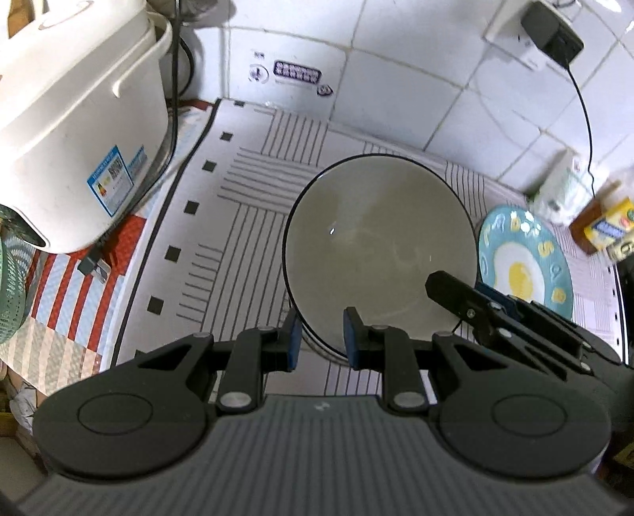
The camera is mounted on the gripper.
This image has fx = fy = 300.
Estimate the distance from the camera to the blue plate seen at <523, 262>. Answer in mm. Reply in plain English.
331 millimetres from the camera.
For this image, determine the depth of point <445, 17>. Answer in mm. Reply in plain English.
Estimated at 225 millimetres.
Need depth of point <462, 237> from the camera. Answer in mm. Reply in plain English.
170 millimetres from the camera.
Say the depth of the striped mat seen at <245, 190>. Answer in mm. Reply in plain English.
Maybe 322 millimetres.
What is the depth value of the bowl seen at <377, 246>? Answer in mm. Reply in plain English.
About 191 millimetres from the camera.
